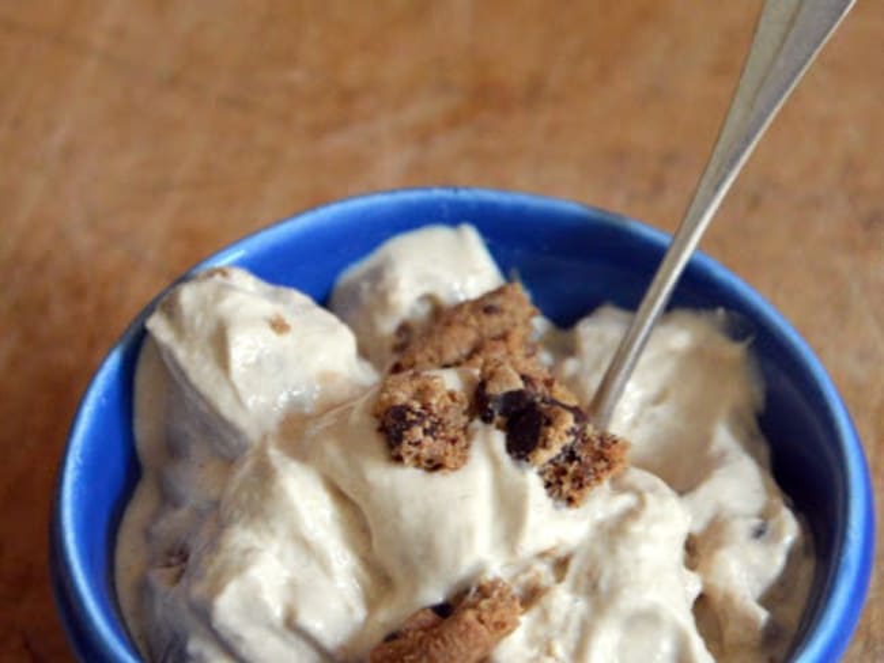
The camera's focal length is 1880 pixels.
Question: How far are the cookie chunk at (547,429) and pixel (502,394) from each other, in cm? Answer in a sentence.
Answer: The cookie chunk at (547,429) and pixel (502,394) are 0.9 cm apart.

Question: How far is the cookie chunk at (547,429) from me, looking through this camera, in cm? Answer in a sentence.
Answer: Looking through the camera, the cookie chunk at (547,429) is about 25.9 cm away.

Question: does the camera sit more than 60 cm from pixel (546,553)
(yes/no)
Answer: no

